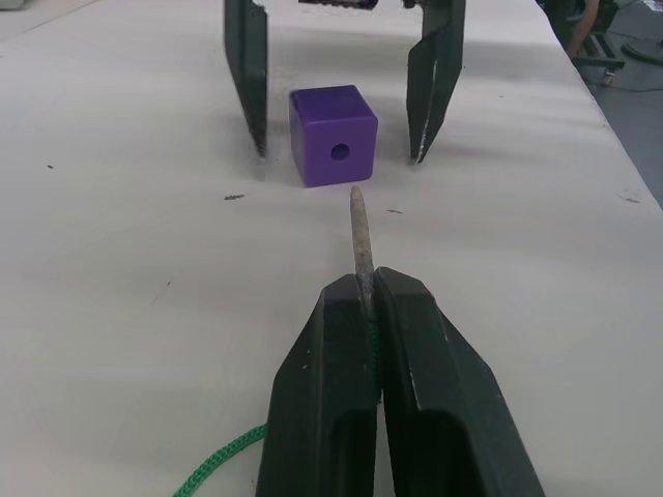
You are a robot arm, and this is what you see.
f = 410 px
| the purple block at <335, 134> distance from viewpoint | 6.0 inches |
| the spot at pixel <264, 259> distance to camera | 5.3 inches |
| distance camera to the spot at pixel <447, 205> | 6.2 inches |
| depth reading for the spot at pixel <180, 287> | 5.0 inches |
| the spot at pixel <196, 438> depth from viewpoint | 3.7 inches |
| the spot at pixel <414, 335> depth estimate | 2.7 inches |
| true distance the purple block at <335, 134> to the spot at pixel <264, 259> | 2.2 inches |
